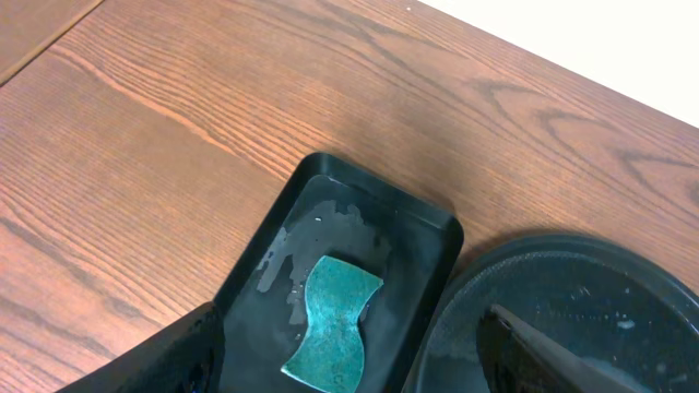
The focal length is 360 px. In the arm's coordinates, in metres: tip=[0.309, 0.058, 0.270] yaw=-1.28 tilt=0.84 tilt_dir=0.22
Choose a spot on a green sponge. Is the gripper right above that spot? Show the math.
Green sponge: pixel (333, 322)
Going straight down, the gripper lands at: (326, 334)
Error right in the picture ≈ 0.006 m
Error up in the picture ≈ 0.010 m
Picture right, in the arm's axes = (cos(yaw), sin(yaw)) = (cos(-1.28), sin(-1.28)) = (0.287, -0.958)
Picture up, in the arm's axes = (-sin(yaw), cos(yaw)) = (0.958, 0.287)
Move = error right × picture right + error up × picture up = 0.006 × (0.287, -0.958) + 0.010 × (0.958, 0.287) = (0.011, -0.003) m
Goal = tip + move = (0.309, 0.058) + (0.011, -0.003) = (0.320, 0.055) m
Length of the move = √(0.011² + (-0.003)²) = 0.011 m
Lined up (within 0.02 m)? 0.011 < 0.02, so yes
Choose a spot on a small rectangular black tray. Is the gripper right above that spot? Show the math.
Small rectangular black tray: pixel (426, 236)
Going straight down, the gripper lands at: (326, 334)
Error right in the picture ≈ 0.107 m
Error up in the picture ≈ 0.103 m
Picture right, in the arm's axes = (cos(yaw), sin(yaw)) = (cos(-1.28), sin(-1.28)) = (0.287, -0.958)
Picture up, in the arm's axes = (-sin(yaw), cos(yaw)) = (0.958, 0.287)
Move = error right × picture right + error up × picture up = 0.107 × (0.287, -0.958) + 0.103 × (0.958, 0.287) = (0.129, -0.073) m
Goal = tip + move = (0.309, 0.058) + (0.129, -0.073) = (0.438, -0.015) m
Length of the move = √(0.129² + (-0.073)²) = 0.148 m
Lined up (within 0.02 m)? 0.148 ≥ 0.02, so no
